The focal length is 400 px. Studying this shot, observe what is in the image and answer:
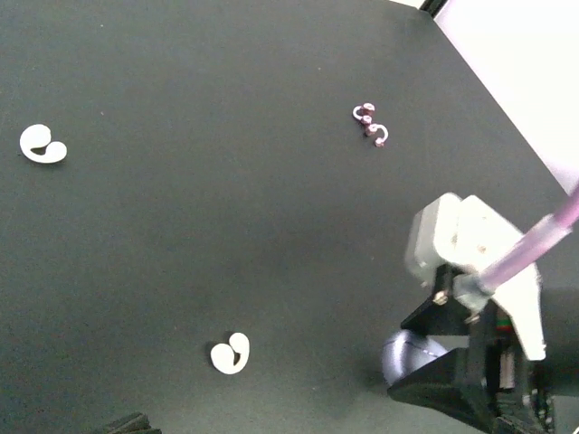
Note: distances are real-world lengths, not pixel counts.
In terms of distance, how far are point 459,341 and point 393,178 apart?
0.191 metres

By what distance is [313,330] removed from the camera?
12.02 inches

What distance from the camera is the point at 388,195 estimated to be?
1.406 ft

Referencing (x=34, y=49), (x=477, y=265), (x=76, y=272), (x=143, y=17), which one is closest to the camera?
(x=477, y=265)

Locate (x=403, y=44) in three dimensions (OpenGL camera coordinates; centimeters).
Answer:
(19.7, 29.6, -66.1)

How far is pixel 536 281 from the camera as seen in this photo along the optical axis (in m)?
0.186

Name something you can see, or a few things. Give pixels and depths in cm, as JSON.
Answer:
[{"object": "lilac case", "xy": [406, 358], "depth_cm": 26.2}]

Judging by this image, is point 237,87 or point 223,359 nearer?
point 223,359

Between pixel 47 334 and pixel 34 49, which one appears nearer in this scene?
pixel 47 334

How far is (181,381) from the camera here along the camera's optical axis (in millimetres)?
251

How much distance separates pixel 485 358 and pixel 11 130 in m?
0.341

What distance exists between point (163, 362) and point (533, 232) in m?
0.222

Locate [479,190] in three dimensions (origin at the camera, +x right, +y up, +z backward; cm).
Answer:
(25.8, 3.6, -51.5)

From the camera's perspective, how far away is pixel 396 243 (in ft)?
1.293

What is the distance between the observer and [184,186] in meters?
0.330

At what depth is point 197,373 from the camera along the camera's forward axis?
0.844 ft

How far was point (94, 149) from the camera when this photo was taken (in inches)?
12.39

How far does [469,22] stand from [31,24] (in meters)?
0.759
